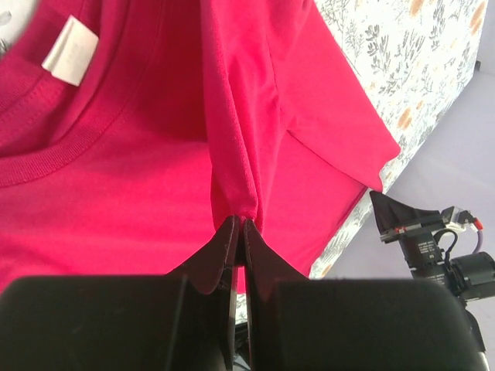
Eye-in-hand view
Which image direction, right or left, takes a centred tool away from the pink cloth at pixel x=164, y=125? right
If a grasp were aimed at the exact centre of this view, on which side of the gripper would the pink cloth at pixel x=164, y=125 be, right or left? left
